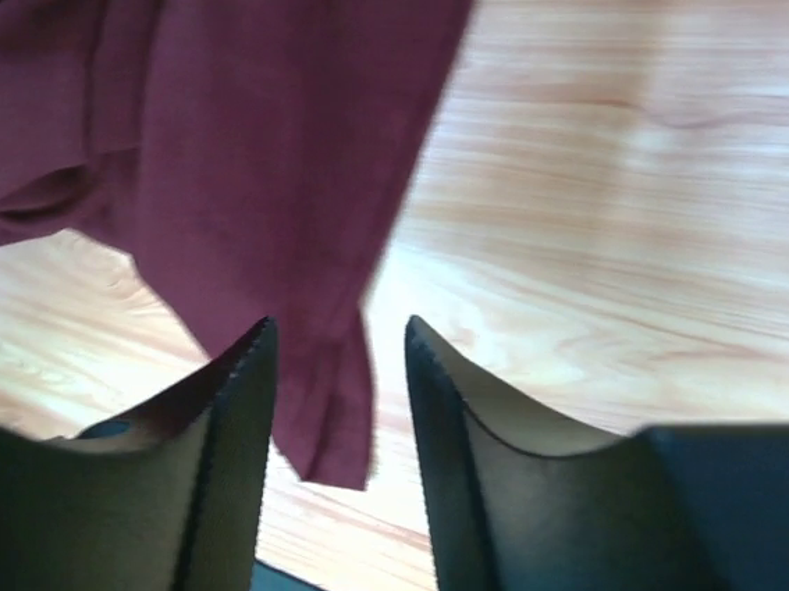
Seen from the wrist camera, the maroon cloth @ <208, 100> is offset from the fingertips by 4.5cm left.
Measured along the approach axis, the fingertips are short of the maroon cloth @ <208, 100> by 7.6cm.
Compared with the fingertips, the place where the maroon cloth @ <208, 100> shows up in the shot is higher.
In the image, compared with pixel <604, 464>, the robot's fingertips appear higher.
